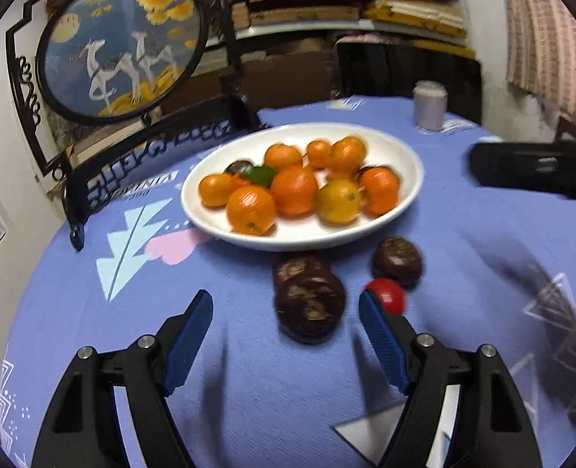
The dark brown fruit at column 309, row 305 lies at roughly 130 millimeters from the camera.
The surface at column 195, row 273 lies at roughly 193 millimeters from the camera.
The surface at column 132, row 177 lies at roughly 347 millimeters from the camera.
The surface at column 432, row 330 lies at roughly 126 millimeters from the camera.
